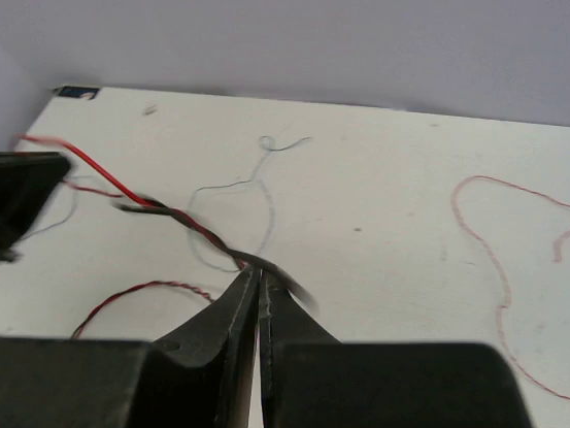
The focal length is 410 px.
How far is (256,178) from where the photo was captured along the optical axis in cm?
62.7

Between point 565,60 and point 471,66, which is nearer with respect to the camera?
point 565,60

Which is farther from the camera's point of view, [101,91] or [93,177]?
[101,91]

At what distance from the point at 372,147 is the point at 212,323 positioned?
1.824 feet

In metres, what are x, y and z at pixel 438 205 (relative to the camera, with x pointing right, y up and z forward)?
(0.203, 0.011, 0.538)

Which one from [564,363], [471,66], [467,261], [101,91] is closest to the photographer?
[564,363]

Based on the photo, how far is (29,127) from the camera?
2.898 feet

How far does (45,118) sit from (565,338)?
954mm

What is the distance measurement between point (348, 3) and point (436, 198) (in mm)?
276

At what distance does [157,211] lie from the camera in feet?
2.03

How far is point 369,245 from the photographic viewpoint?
0.53 m

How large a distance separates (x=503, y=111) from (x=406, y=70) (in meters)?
0.15

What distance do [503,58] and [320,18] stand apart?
0.24m

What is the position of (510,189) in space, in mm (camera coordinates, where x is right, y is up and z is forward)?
(293, 32, 528)

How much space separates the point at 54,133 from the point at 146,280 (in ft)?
1.41

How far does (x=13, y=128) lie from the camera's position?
2.789 feet

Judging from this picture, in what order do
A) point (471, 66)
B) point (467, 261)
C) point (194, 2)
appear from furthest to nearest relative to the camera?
point (194, 2)
point (471, 66)
point (467, 261)

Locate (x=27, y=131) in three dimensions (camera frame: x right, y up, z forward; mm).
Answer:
(-569, 182, 879)

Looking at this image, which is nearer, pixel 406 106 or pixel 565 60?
pixel 565 60

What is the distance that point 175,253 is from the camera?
0.59 metres

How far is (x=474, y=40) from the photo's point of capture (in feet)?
1.67

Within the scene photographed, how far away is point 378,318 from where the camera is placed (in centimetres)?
47.9

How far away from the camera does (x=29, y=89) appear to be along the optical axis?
87.1cm
